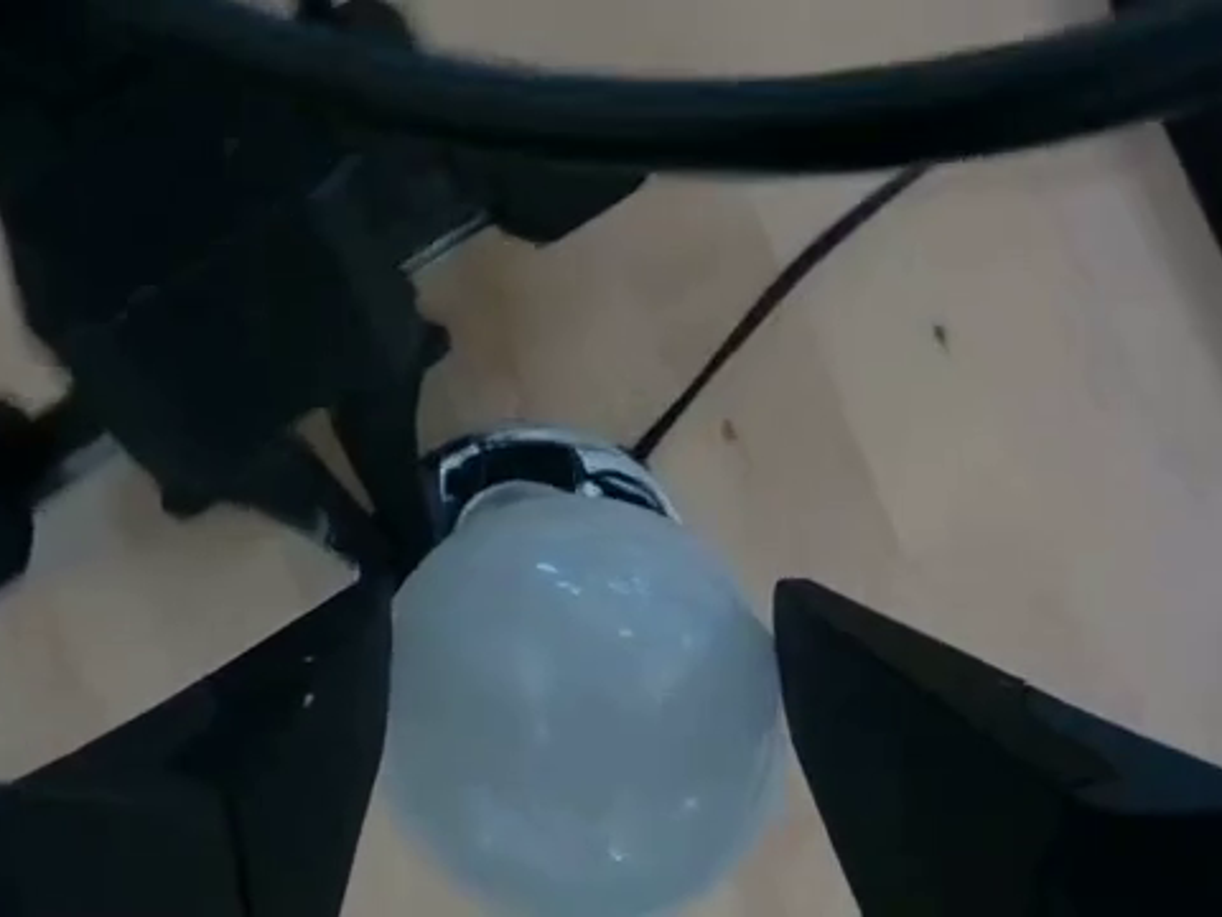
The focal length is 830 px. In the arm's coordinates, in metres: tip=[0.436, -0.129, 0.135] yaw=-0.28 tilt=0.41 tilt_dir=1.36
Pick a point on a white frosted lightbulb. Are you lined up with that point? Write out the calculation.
White frosted lightbulb: pixel (584, 701)
Where the gripper would land: (581, 595)
Gap right in the picture ≈ 0.000 m
Gap up in the picture ≈ -0.015 m
Picture right, in the arm's axes = (cos(yaw), sin(yaw)) = (cos(-0.28), sin(-0.28)) = (0.961, -0.276)
Picture up, in the arm's axes = (-sin(yaw), cos(yaw)) = (0.276, 0.961)
Move = gap right × picture right + gap up × picture up = 0.000 × (0.961, -0.276) + (-0.015) × (0.276, 0.961) = (-0.004, -0.014) m
New position = tip + move = (0.436, -0.129) + (-0.004, -0.014) = (0.432, -0.143) m
Length of the move = √((-0.004)² + (-0.014)²) = 0.015 m
Lined up (within 0.02 m)? 0.015 < 0.02, so yes
